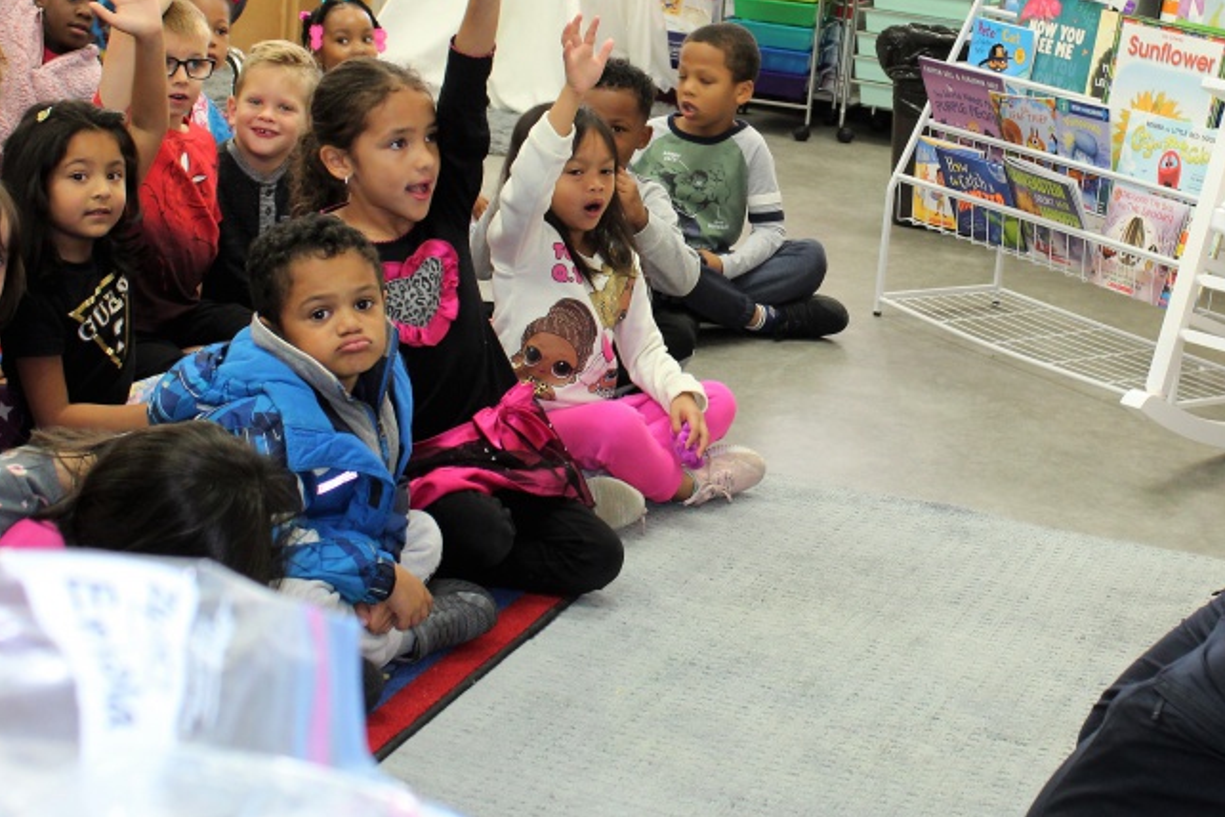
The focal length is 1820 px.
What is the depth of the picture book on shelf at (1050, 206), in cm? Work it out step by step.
Endpoints: (1006, 159), (1087, 272)
Actual size ≈ 33.6 cm
Size in pixels = sqrt((1087 - 1006)^2 + (272 - 159)^2) = 139 px
Distance from the camera = focal length * actual size / size in pixels = 1820 * 33.6 / 139 = 439.9 cm
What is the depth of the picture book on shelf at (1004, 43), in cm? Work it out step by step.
Endpoints: (968, 40), (1034, 54)
Actual size ≈ 17.7 cm
Size in pixels = sqrt((1034 - 968)^2 + (54 - 40)^2) = 67 px
Distance from the camera = focal length * actual size / size in pixels = 1820 * 17.7 / 67 = 480.8 cm
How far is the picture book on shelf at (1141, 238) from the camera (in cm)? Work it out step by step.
Endpoints: (1154, 193), (1128, 295)
Actual size ≈ 24.5 cm
Size in pixels = sqrt((1154 - 1128)^2 + (295 - 193)^2) = 105 px
Distance from the camera = focal length * actual size / size in pixels = 1820 * 24.5 / 105 = 424.7 cm
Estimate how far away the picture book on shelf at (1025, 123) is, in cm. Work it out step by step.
Endpoints: (1028, 95), (1028, 147)
Actual size ≈ 12.7 cm
Size in pixels = 147 - 95 = 52 px
Distance from the camera = focal length * actual size / size in pixels = 1820 * 12.7 / 52 = 444.5 cm
